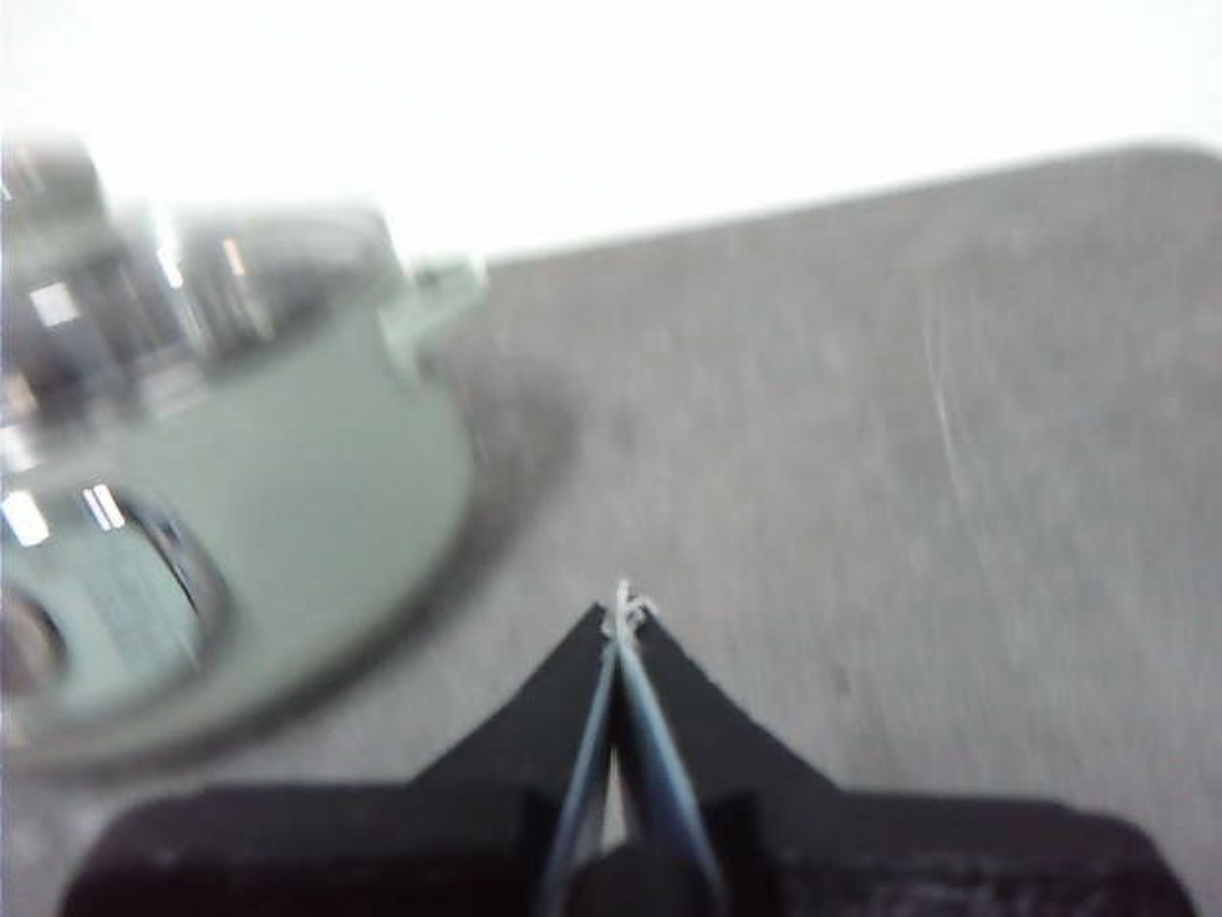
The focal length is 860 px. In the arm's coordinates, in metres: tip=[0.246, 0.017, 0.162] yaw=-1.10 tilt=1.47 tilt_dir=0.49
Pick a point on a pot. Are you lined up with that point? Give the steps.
Pot: pixel (212, 518)
Spot straight below the gripper: below the picture
Error right in the picture ~ -0.139 m
Error up in the picture ~ 0.128 m
Picture right, in the arm's axes = (cos(yaw), sin(yaw)) = (cos(-1.10), sin(-1.10)) = (0.454, -0.891)
Picture up, in the arm's axes = (-sin(yaw), cos(yaw)) = (0.891, 0.454)
Move = error right * picture right + error up * picture up = -0.139 * (0.454, -0.891) + 0.128 * (0.891, 0.454) = (0.051, 0.182) m
Target = tip + move = (0.246, 0.017) + (0.051, 0.182) = (0.297, 0.199) m
Distance to move = sqrt(0.051**2 + 0.182**2) = 0.189 m
Lined up (within 0.02 m)? 0.189 >= 0.02, so no
